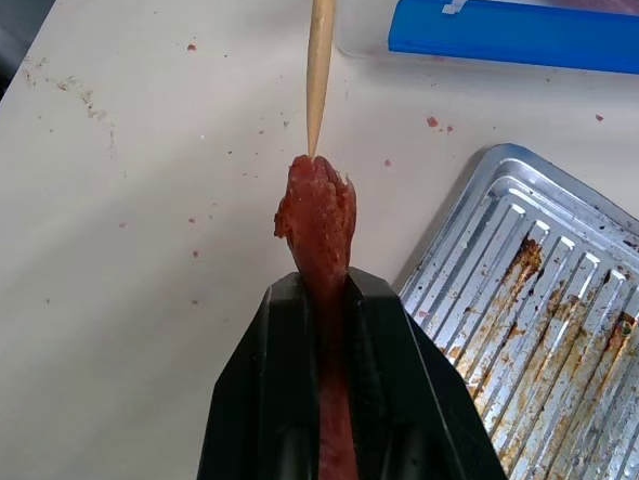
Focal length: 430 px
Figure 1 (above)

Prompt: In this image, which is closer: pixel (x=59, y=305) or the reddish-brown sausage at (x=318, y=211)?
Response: The reddish-brown sausage at (x=318, y=211)

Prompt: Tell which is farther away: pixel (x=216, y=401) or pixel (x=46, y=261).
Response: Pixel (x=46, y=261)

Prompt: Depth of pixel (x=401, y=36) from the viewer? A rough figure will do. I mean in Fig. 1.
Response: Roughly 16 cm

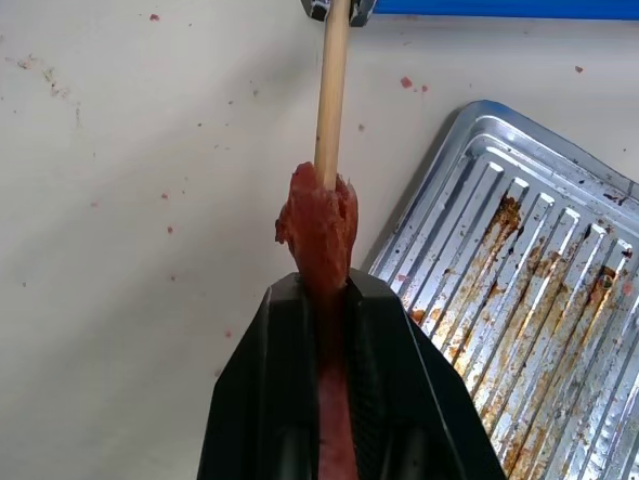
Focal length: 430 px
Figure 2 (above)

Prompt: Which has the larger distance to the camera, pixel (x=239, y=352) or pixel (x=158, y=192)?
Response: Pixel (x=158, y=192)

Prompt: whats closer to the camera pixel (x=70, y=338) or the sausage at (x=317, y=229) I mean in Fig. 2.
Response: The sausage at (x=317, y=229)

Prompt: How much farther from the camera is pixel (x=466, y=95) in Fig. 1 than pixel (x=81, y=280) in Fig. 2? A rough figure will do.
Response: 3 cm

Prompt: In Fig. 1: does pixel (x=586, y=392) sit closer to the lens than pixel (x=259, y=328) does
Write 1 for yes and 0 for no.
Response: 0

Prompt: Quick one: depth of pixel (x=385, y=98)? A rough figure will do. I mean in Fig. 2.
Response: Roughly 18 cm

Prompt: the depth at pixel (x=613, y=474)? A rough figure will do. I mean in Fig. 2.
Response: Roughly 17 cm

